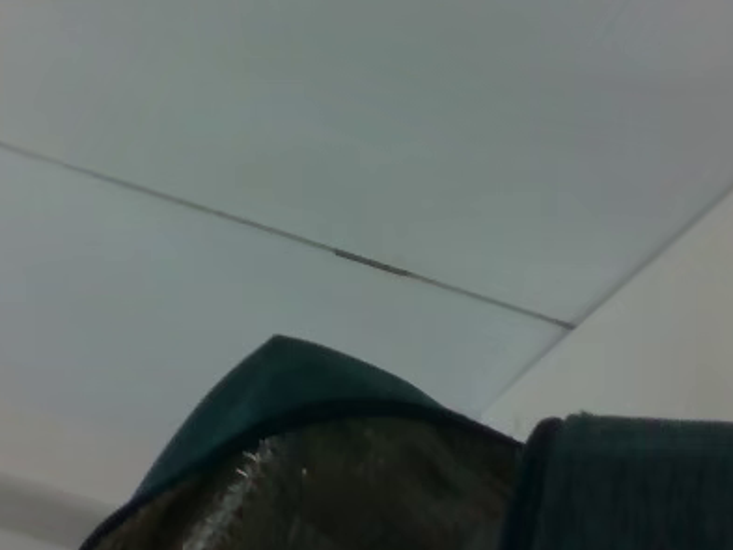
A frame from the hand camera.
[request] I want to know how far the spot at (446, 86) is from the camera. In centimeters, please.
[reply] 46.7 cm
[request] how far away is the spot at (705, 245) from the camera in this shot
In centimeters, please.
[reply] 52.9 cm
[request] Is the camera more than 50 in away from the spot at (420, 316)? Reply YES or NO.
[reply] NO
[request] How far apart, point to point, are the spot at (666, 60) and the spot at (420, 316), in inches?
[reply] 9.6 in
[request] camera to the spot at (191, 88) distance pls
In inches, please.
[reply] 19.4 in
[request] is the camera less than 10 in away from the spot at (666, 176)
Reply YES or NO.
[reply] NO
